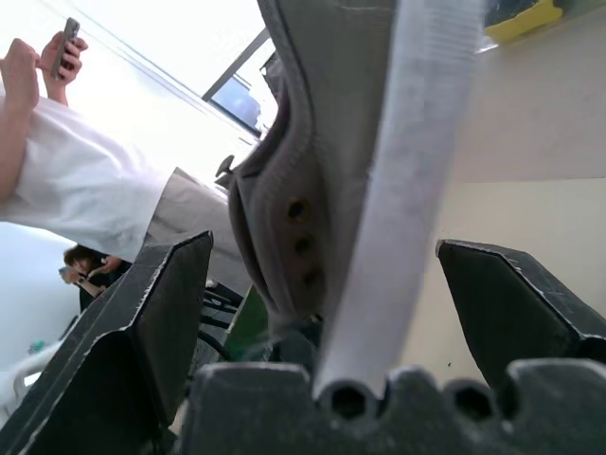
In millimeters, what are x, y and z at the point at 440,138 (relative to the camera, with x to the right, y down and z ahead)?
(31, -20, 84)

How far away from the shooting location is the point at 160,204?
3.099 ft

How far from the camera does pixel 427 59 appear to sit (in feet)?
0.269

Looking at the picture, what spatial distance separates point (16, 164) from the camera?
0.840 meters

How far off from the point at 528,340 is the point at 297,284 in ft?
0.241

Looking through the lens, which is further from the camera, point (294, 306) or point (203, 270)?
point (294, 306)

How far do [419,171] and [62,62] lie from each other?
1070mm

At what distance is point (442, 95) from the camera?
0.272 feet

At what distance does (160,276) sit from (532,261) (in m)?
0.073

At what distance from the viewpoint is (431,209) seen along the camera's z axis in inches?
3.39

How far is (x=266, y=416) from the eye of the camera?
1.72 inches

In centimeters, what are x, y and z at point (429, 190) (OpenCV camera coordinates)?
(2.9, -0.8, 8.6)

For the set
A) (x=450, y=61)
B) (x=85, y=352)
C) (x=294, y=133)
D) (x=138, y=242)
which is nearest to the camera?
(x=85, y=352)

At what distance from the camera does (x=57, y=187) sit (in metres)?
0.882

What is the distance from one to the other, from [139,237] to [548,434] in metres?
1.012

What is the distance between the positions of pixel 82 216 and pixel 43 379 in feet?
3.273

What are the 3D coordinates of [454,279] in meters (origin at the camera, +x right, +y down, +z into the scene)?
(0.041, 0.014, 0.099)

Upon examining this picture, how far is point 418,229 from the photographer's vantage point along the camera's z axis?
0.285ft

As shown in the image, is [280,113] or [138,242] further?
[138,242]

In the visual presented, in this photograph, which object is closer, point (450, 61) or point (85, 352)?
point (85, 352)

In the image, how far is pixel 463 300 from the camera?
3.71 inches

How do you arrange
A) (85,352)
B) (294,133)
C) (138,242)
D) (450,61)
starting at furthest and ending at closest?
1. (138,242)
2. (294,133)
3. (450,61)
4. (85,352)

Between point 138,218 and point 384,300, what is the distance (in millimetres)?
947
